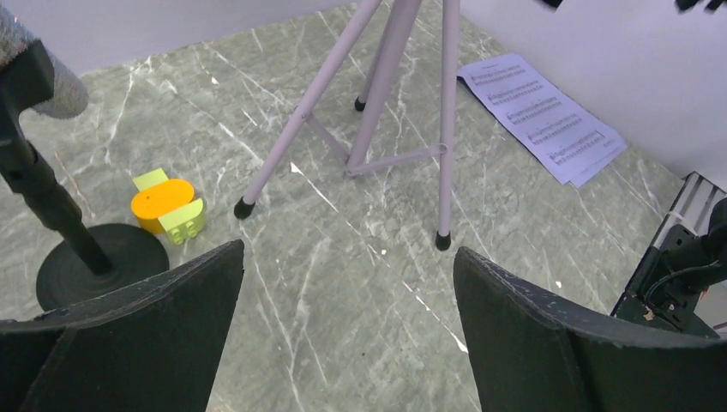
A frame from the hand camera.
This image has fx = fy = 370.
the orange-and-green block, width
Options: 0.6 inches | 1.4 inches | 2.9 inches | 6.2 inches
2.9 inches
Could you check which is nearer to the camera, the microphone @ x=67, y=105 or the orange-and-green block?
Options: the orange-and-green block | the microphone
the microphone
